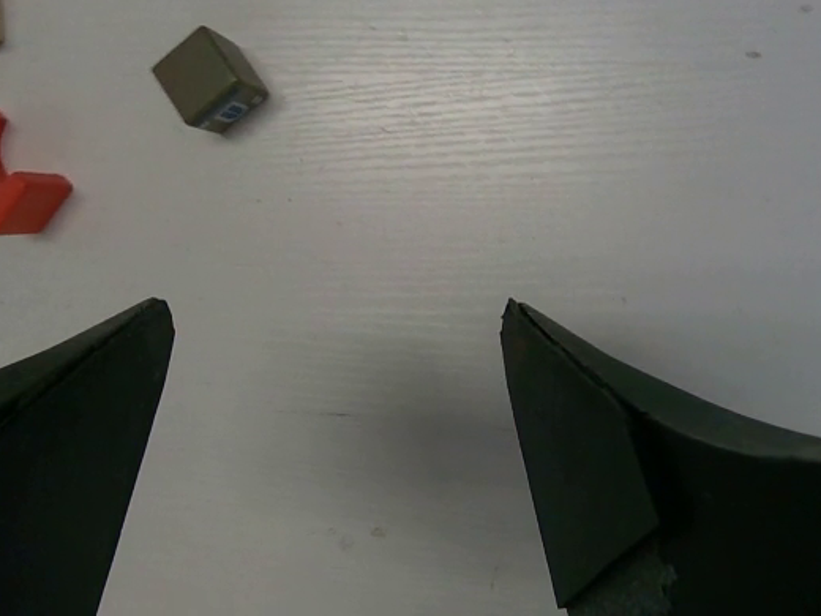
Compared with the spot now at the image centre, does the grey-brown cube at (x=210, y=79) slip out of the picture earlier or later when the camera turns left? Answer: later
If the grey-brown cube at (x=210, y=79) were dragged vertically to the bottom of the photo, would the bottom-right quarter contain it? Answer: no
